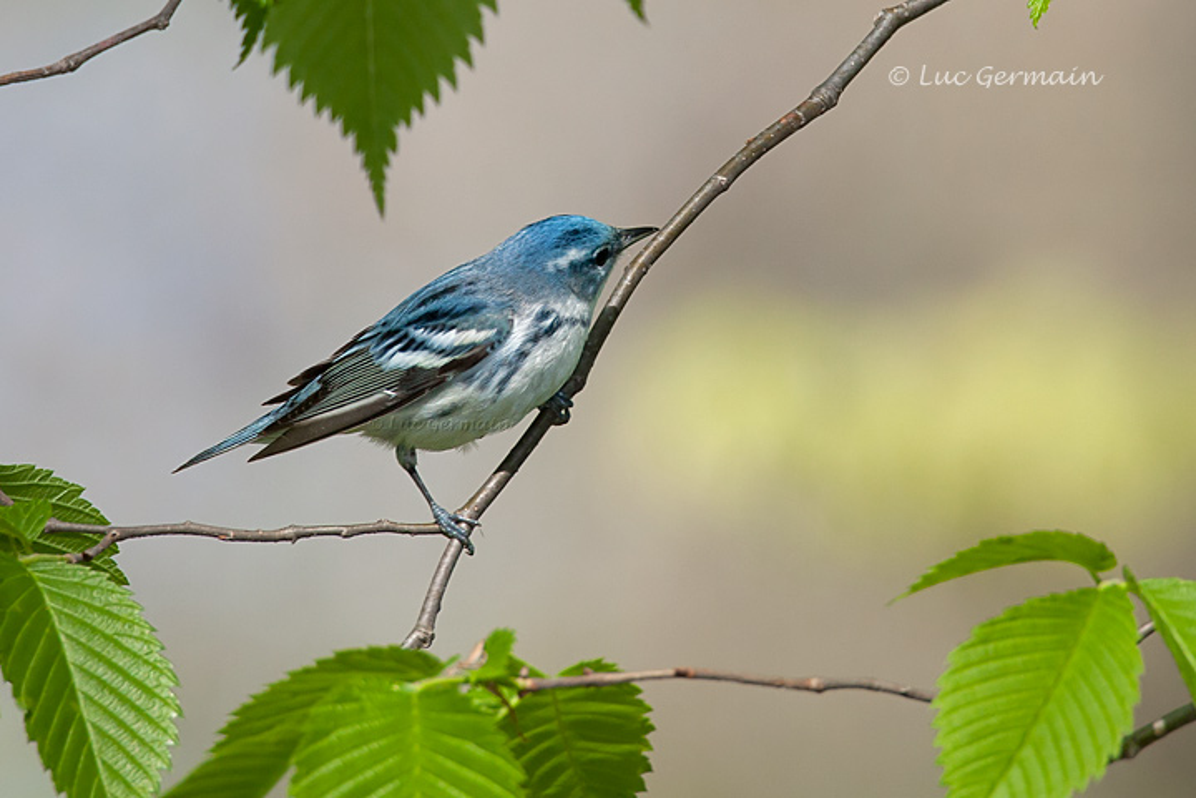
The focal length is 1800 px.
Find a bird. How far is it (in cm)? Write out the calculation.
Location: (454, 354)
Edge pixels: (175, 471), (656, 228)
Apparent span = √((656 - 175)² + (471 - 228)²) = 539 px
Actual span ≈ 11.2 cm
Distance = focal length · actual span / apparent span = 1800 · 11.2 / 539 = 37.4 cm
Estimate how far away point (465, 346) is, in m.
0.37
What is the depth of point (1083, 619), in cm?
20.9
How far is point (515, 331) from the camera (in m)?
0.37
